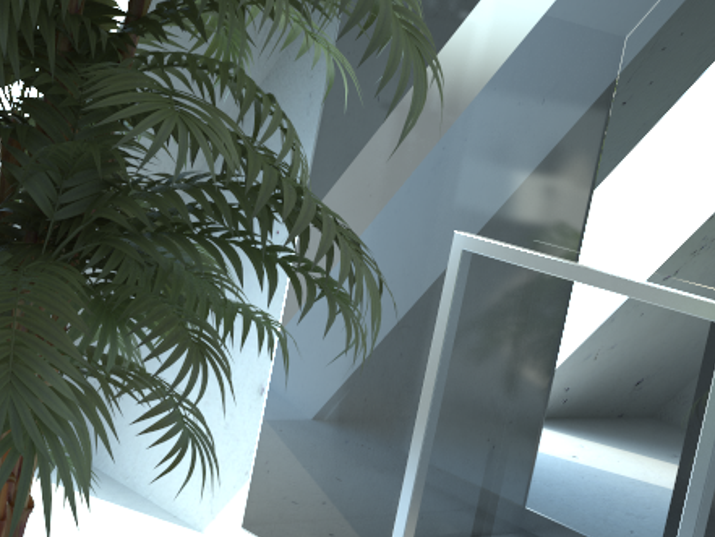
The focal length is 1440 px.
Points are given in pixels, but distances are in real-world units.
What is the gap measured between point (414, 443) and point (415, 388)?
206 millimetres

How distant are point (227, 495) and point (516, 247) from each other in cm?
110

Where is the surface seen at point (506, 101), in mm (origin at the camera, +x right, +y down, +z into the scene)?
(288, -324, 2793)

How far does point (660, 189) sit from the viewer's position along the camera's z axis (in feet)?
8.27

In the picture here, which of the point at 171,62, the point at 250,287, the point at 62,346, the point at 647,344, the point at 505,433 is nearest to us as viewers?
the point at 62,346

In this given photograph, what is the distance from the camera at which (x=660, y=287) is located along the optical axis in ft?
7.73

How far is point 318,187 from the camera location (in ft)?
10.4

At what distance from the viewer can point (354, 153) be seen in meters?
3.10

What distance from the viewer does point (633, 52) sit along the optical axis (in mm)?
2583

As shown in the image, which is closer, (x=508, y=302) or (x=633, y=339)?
(x=633, y=339)

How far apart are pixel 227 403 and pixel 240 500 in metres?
0.23

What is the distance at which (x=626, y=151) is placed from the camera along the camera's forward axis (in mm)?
2581

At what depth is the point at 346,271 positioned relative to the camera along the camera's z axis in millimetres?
1517

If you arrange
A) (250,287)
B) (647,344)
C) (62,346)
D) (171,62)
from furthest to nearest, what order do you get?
(250,287), (647,344), (171,62), (62,346)

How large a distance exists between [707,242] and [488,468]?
63 cm

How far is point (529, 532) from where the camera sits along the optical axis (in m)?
2.69

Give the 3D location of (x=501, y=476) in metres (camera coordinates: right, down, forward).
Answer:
(0.27, 0.39, 2.74)

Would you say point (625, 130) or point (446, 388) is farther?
point (446, 388)

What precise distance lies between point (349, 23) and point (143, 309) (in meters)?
0.38

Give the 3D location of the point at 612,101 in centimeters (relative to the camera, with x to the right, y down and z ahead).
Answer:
(46, -30, 261)

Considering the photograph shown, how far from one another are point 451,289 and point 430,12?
0.63 m

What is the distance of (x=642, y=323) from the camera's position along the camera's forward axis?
2.53m
